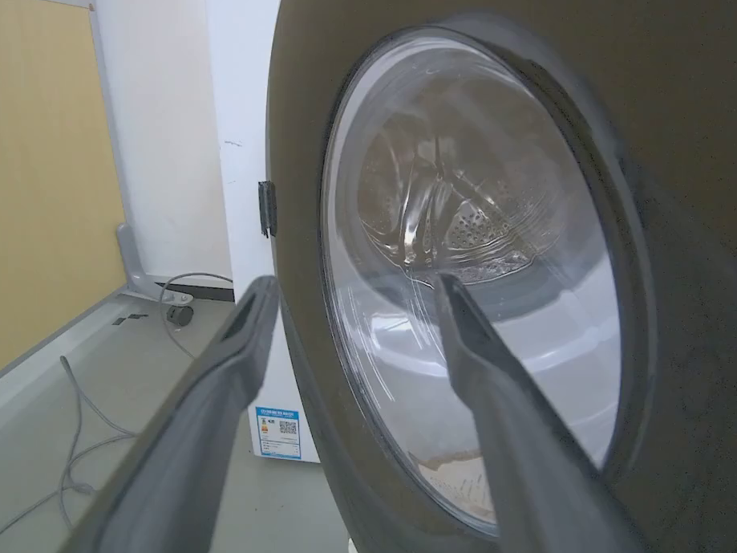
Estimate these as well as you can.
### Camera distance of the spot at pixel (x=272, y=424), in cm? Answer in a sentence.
From where the picture was taken, the spot at pixel (x=272, y=424) is about 62.6 cm away.

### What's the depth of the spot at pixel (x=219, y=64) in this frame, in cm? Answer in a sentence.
From the lens, the spot at pixel (x=219, y=64) is about 39.6 cm away.

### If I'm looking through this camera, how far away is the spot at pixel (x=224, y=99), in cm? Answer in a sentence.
The camera's distance to the spot at pixel (x=224, y=99) comes out to 41.1 cm.

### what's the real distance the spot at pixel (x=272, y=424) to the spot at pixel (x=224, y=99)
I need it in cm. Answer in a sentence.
The actual distance between the spot at pixel (x=272, y=424) and the spot at pixel (x=224, y=99) is close to 47.6 cm.

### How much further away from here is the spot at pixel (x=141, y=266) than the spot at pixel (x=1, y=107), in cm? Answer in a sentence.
The depth gap between the spot at pixel (x=1, y=107) and the farther spot at pixel (x=141, y=266) is 45.9 cm.

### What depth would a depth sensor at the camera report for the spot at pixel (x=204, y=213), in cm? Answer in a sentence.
The spot at pixel (x=204, y=213) sits 106.4 cm from the camera.

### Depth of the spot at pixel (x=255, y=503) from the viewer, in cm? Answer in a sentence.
The camera sees the spot at pixel (x=255, y=503) at a depth of 62.5 cm.

